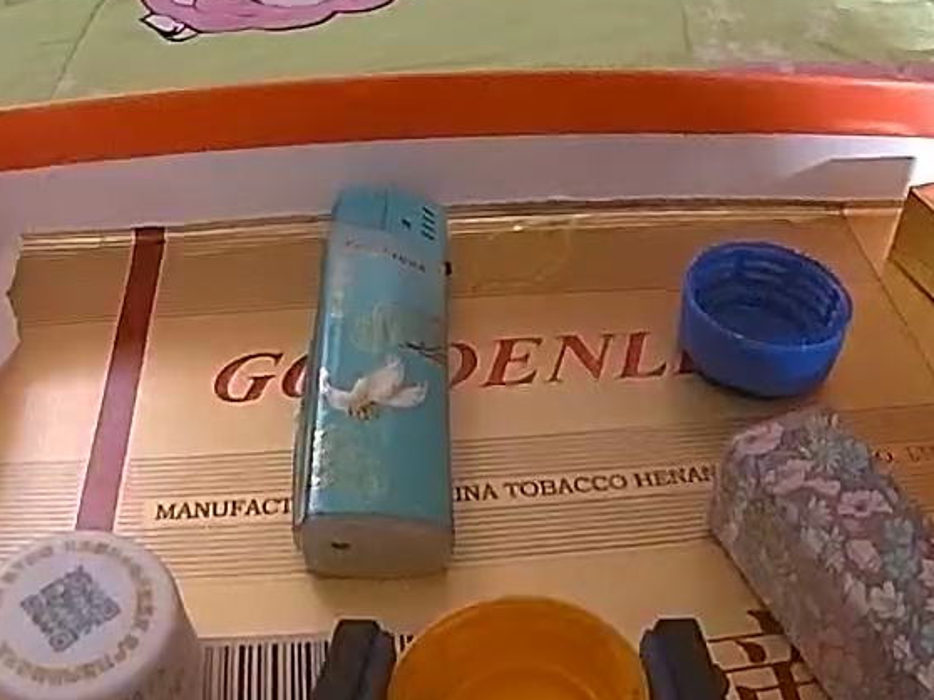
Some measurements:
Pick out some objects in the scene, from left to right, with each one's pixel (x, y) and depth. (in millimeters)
- teal lighter: [372, 476], 141 mm
- blue bottle cap: [767, 320], 180 mm

